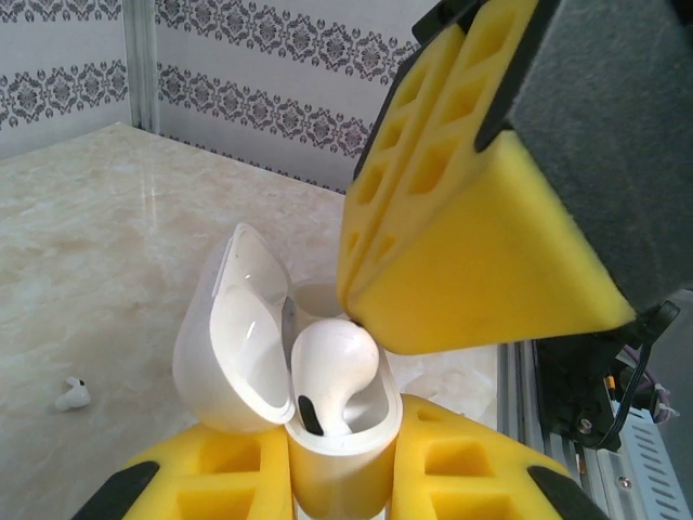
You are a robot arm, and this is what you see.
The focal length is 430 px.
Query: Which side of the lid @ (x=230, y=365) is the inner side, facing the white earbud @ (x=336, y=356), in the image, left or right?
Result: Right
Query: Shifting the white earbud @ (x=336, y=356) which way, left or right in the camera view, would widen the horizontal gap between it and the lid @ (x=230, y=365)?
Result: Right
